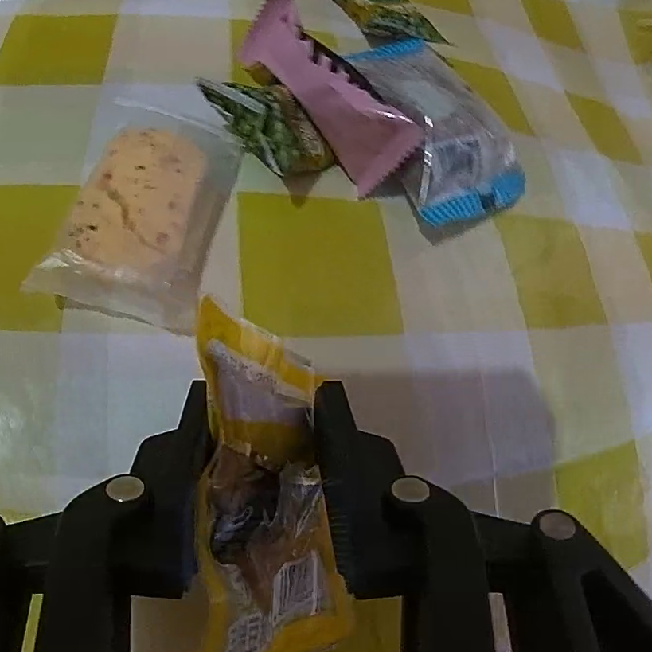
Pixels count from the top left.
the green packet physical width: 1.0 inches
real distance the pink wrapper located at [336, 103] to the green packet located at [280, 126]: 0.9 inches
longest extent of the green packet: 1.9 inches
